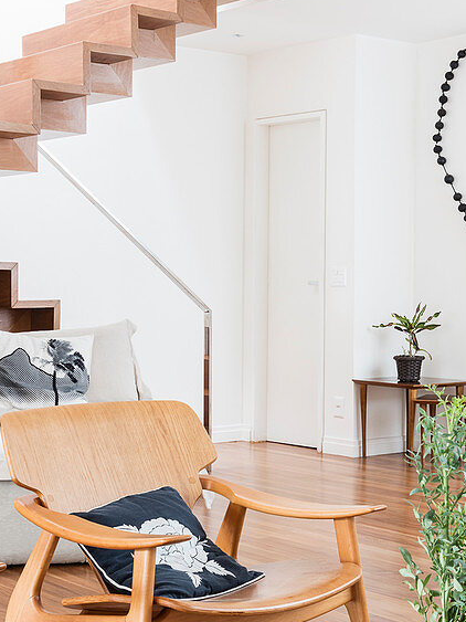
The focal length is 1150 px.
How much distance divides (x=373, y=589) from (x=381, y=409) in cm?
320

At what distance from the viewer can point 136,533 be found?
109 inches

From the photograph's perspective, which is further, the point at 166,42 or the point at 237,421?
the point at 237,421

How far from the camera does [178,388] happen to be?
5742 millimetres

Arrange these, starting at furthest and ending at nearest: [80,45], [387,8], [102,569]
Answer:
[387,8], [80,45], [102,569]

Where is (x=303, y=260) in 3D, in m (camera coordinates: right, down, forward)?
(0.45, -0.33, 7.44)

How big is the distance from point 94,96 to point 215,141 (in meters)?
1.93

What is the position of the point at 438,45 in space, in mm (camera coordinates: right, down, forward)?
(1285, -1655, 7188)

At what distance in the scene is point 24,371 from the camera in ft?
16.0

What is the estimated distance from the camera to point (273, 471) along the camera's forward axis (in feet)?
21.2

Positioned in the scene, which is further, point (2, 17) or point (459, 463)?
point (2, 17)

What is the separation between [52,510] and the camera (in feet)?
9.54

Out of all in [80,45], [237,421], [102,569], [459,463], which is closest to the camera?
[459,463]

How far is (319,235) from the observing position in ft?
24.0

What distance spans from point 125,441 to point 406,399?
406 cm

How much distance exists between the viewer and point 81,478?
10.3 feet

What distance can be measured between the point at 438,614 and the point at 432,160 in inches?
234

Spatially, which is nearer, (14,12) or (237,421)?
(14,12)

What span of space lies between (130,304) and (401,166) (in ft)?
6.53

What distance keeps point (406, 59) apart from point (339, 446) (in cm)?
249

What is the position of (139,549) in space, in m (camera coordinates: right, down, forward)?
(-0.21, 0.53, 2.55)

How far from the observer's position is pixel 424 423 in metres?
1.66

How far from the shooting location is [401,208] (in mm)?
7330
